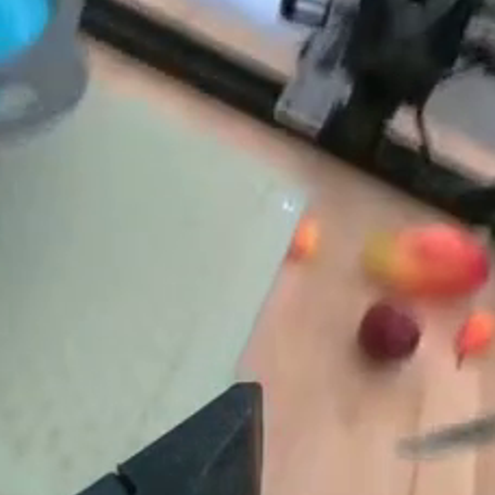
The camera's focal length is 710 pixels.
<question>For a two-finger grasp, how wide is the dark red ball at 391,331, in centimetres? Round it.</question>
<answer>Somewhere near 5 cm.</answer>
